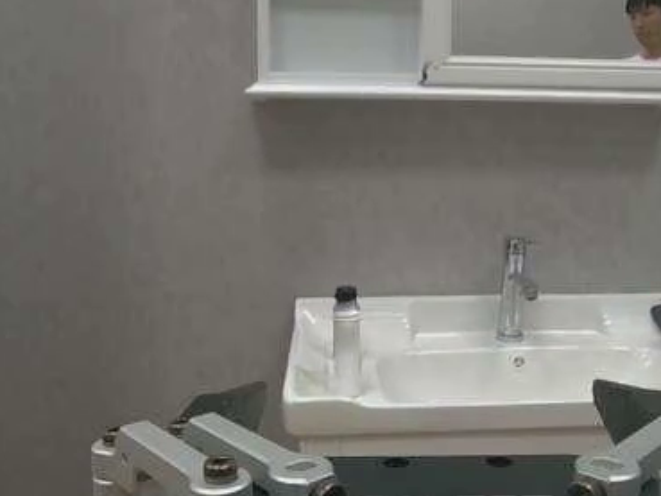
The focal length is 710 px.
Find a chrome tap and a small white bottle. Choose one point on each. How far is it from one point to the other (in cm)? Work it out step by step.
Chrome tap: pixel (518, 287), depth ≈ 126.3 cm
Small white bottle: pixel (346, 312), depth ≈ 95.7 cm
Difference in the image plane ≈ 28.7 cm
Depth difference = 126.3 - 95.7 = 30.6 cm
Straight-line distance = √(difference in the image plane² + depth difference²) = √(28.7² + 30.6²) = 42.0 cm
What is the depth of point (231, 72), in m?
1.245
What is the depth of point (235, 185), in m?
1.275
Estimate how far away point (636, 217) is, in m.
1.358
